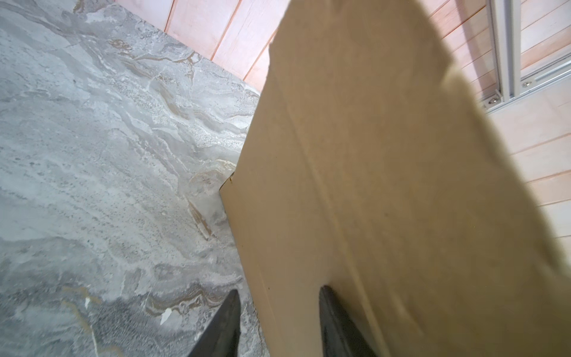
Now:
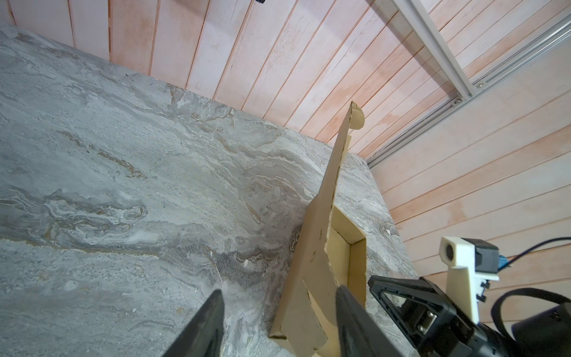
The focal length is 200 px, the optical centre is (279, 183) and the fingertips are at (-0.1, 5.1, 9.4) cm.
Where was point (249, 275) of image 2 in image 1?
[167, 341]
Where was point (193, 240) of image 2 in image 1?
[45, 276]
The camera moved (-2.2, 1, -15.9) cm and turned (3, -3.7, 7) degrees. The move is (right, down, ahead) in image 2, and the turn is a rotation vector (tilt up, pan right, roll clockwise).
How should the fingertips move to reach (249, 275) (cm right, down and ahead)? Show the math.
Match in image 1: (167, 341)
Lens distortion: small
With the camera's turn undone = (167, 341) rotated by (-3, 3.7, -7) degrees = (199, 366)
Parallax in y = 366 - 275 = 91 px
Pixels from centre = 366 - 183 = 183 px
Depth = (focal length × move down - pixels from centre × move ahead) / parallax = (200 × 1 - 183 × (-15.9)) / 91 = (200 - (-2909.7)) / 91 = 3109.7 / 91 = 34.2 cm
Right of the camera ≈ -5.2 cm
Down from the camera ≈ 14.6 cm
From the fingertips = (right, down, depth) - fingertips = (-5.2, 14.6, 34.2) - (-0.1, 5.1, 9.4) = (-5.1, 9.5, 24.8) cm
Between the fingers? no
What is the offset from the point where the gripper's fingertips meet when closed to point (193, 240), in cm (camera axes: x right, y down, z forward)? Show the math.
Match in image 1: (45, 276)
Lens distortion: small
With the camera's turn undone = (45, 276) rotated by (-3, 3.7, -7) degrees = (80, 308)
Parallax in x = 80 - 193 = -113 px
Pixels from centre = 80 - 279 = -199 px
Depth = (focal length × move right - pixels from centre × move ahead) / parallax = (200 × (-2.2) - (-199) × (-15.9)) / (-113) = (-440 - 3164.1) / (-113) = -3604.1 / (-113) = 31.9 cm
Right of the camera ≈ -13.7 cm
Down from the camera ≈ 8.4 cm
From the fingertips = (right, down, depth) - fingertips = (-13.7, 8.4, 31.9) - (-0.1, 5.1, 9.4) = (-13.6, 3.3, 22.5) cm
Between the fingers? no
